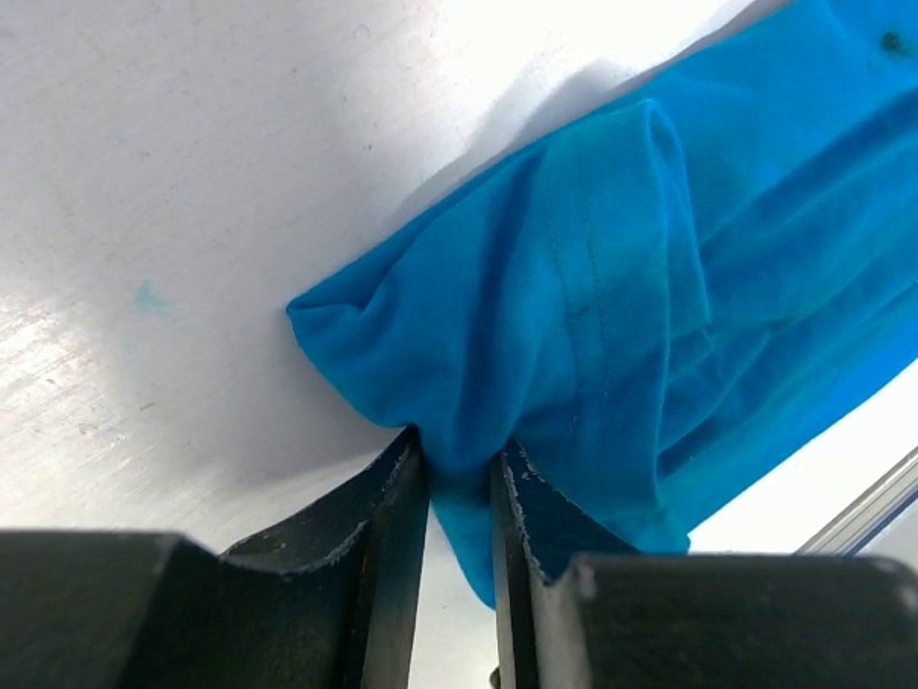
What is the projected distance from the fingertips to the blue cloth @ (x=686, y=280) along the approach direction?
2.7 centimetres more.

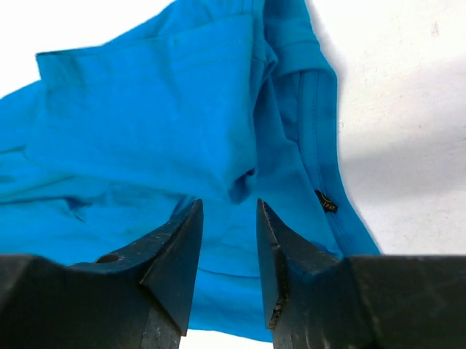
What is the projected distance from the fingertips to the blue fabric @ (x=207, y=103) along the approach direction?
5.6 centimetres more.

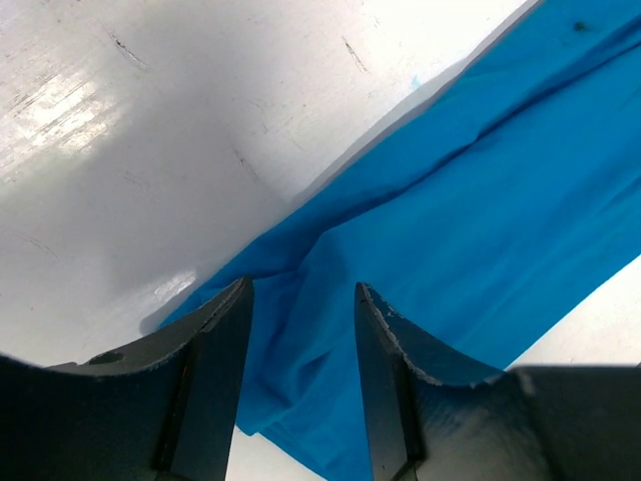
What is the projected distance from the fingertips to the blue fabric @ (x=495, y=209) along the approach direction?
6.4 centimetres more.

